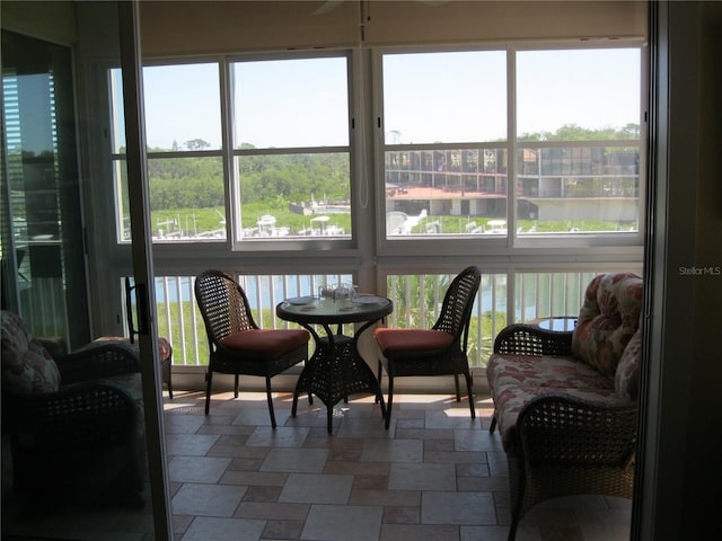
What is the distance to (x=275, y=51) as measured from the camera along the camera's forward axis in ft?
13.8

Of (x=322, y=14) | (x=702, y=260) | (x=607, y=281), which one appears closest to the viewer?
(x=702, y=260)

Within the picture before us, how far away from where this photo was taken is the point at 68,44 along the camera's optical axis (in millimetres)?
2008

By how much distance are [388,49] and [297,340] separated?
2.01 meters

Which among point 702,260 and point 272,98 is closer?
point 702,260

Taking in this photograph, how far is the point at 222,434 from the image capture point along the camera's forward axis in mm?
3744

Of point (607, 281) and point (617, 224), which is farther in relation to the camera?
point (617, 224)

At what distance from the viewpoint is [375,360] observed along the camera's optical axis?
175 inches

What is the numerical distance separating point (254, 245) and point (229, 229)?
21 cm

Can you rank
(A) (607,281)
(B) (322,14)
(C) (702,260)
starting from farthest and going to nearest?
(B) (322,14) > (A) (607,281) > (C) (702,260)

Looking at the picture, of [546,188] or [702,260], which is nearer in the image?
[702,260]

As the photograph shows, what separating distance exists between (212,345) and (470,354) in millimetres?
1804

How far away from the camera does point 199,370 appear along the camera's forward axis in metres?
4.63

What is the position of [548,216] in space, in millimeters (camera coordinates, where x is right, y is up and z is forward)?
(1286, 367, 4348)

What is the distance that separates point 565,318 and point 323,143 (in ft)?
6.50

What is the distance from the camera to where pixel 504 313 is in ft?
14.6

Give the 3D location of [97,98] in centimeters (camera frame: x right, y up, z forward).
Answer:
(-84, 55, 202)

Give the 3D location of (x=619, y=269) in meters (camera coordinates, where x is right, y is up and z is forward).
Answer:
(1.73, 0.00, 4.25)

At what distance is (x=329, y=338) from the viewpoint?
3.84 metres

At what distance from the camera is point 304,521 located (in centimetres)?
272

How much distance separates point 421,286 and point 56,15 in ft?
9.81

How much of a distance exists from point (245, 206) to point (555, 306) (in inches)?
90.5

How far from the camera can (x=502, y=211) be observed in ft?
14.2
